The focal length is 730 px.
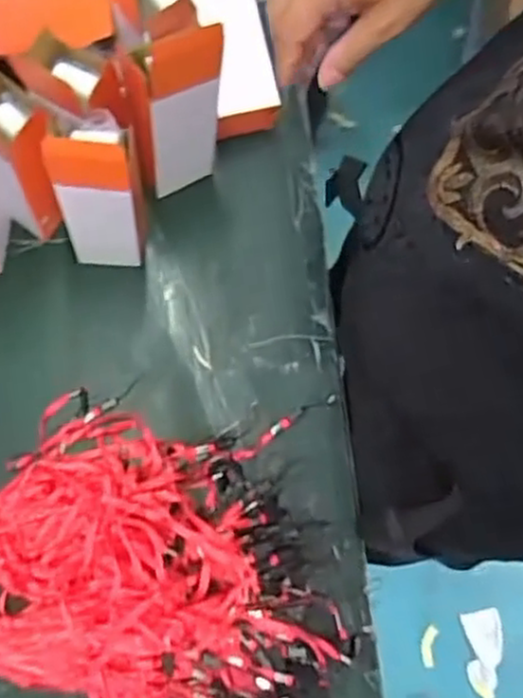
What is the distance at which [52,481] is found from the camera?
65.8cm

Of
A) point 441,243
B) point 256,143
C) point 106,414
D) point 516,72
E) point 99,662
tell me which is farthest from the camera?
point 256,143

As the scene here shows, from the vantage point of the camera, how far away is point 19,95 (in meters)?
0.587

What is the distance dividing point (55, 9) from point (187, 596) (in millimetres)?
535

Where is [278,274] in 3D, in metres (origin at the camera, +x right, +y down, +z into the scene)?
(0.013, -0.080, 0.770)

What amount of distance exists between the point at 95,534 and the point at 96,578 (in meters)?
0.037

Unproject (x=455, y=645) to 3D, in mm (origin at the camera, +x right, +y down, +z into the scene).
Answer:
(340, 535, 1464)

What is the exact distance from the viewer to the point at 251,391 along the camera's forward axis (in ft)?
2.345

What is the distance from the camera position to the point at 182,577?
629 millimetres

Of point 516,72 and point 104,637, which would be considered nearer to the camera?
point 516,72

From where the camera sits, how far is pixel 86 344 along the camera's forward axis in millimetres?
712

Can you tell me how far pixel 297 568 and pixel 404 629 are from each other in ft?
2.836

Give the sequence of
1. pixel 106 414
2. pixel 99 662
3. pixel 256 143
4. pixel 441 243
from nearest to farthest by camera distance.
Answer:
pixel 441 243, pixel 99 662, pixel 106 414, pixel 256 143

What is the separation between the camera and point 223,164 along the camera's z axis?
782 mm

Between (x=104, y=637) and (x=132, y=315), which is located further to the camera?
(x=132, y=315)

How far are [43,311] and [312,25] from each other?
1.302ft

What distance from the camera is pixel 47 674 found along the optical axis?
2.040 feet

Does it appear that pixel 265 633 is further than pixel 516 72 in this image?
Yes

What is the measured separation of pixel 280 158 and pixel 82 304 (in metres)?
0.268

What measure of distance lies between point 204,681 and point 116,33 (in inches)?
22.46

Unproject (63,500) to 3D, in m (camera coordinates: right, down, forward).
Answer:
(-0.181, 0.135, 0.655)

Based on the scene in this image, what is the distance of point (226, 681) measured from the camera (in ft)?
2.102

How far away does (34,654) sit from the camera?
0.614 meters
